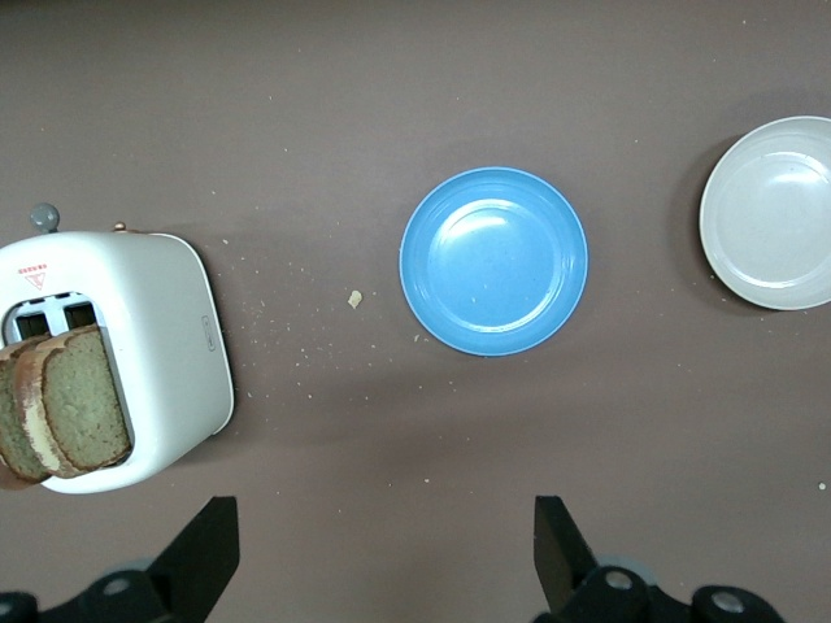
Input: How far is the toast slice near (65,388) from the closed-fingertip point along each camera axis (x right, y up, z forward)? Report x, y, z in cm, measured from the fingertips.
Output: (-25.2, 0.9, 20.6)
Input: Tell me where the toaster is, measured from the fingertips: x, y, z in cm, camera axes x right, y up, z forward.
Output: (-23.1, 9.0, 26.2)
